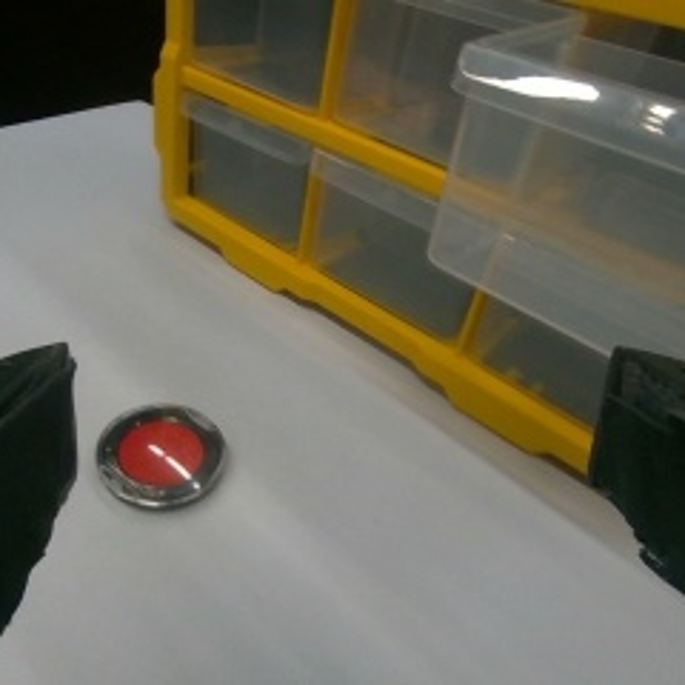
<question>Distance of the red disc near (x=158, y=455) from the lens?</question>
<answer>About 29.6 cm.</answer>
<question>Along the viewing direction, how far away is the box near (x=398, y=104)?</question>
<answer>Around 31.9 cm.</answer>
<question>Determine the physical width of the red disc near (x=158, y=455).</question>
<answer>I'd estimate 4.1 cm.</answer>
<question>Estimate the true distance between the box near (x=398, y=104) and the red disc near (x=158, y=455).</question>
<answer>Just about 21.4 cm.</answer>
